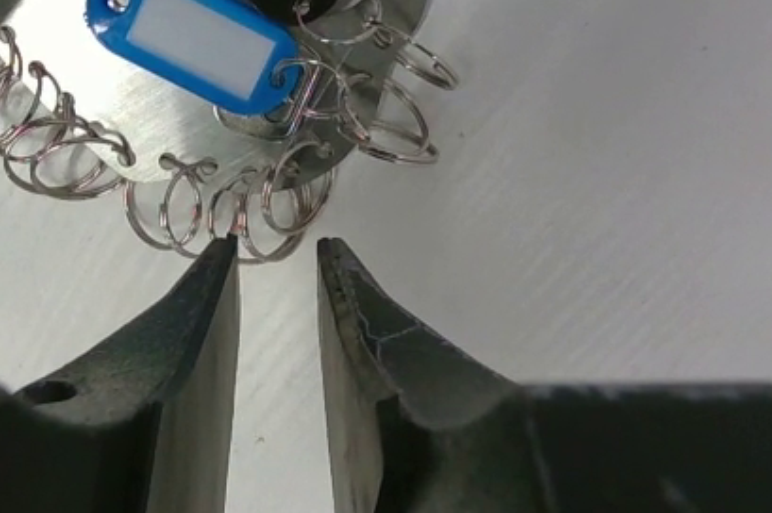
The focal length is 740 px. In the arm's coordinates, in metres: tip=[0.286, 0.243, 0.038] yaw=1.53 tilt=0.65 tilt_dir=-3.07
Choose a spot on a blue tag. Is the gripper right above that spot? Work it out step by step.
Blue tag: pixel (197, 34)
Going straight down, the gripper lands at: (288, 208)
Gap right in the image ≈ -0.020 m
Gap up in the image ≈ 0.042 m
Image right, in the arm's axes = (cos(yaw), sin(yaw)) = (cos(1.53), sin(1.53)) = (0.041, 0.999)
Image up, in the arm's axes = (-sin(yaw), cos(yaw)) = (-0.999, 0.041)
Move = gap right × image right + gap up × image up = -0.020 × (0.041, 0.999) + 0.042 × (-0.999, 0.041) = (-0.043, -0.018) m
Target = tip + move = (0.286, 0.243) + (-0.043, -0.018) = (0.243, 0.225) m
Distance to move = √((-0.043)² + (-0.018)²) = 0.047 m
Lined up (within 0.02 m)? 0.047 ≥ 0.02, so no
